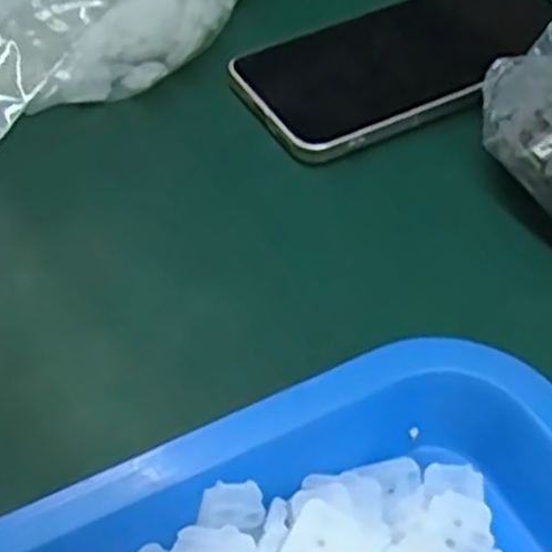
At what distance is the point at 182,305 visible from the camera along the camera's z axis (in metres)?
0.296

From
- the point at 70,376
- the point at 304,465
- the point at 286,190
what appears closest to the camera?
the point at 304,465

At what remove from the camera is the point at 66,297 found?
11.54 inches

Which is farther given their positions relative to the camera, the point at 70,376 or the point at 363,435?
the point at 70,376

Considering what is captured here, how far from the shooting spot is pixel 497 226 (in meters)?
0.324

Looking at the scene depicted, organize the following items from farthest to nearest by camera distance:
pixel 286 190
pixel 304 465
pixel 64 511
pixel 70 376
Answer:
pixel 286 190, pixel 70 376, pixel 304 465, pixel 64 511

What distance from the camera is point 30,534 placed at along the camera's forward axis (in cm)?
20.9

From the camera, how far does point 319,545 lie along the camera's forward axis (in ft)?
0.705

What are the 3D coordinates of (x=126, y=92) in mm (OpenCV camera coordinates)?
(-65, -80, 366)

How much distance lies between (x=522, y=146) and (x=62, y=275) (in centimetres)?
17.0

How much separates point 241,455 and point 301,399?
0.022 metres

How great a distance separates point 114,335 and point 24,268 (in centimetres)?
4.7

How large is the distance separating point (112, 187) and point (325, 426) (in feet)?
0.473

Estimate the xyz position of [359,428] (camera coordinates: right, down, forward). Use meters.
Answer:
(0.023, 0.042, 0.240)

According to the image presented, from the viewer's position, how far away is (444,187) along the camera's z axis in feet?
1.097

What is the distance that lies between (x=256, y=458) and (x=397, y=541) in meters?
0.041

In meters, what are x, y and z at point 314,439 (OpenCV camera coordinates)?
(0.010, 0.045, 0.235)

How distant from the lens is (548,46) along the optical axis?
0.292 metres

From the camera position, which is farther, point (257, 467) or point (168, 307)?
point (168, 307)

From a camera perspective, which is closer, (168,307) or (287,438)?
(287,438)

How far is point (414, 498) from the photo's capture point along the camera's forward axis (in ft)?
0.757

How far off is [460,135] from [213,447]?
18.0 cm

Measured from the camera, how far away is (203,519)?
223 mm
